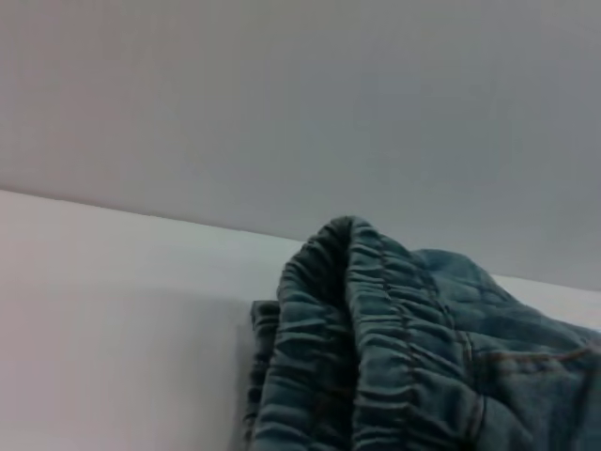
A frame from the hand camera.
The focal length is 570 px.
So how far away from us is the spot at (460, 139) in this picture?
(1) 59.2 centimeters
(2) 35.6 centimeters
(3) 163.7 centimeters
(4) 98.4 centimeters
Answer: 2
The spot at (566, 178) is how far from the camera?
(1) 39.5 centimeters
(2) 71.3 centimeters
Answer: 1
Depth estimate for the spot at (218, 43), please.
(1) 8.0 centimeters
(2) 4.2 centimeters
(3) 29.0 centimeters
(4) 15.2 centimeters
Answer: 3
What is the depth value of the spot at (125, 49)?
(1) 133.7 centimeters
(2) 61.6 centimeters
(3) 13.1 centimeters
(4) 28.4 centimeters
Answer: 4
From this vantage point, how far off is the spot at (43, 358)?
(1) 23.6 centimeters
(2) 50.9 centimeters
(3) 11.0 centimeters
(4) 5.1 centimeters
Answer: 1
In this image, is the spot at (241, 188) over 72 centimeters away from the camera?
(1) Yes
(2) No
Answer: 2
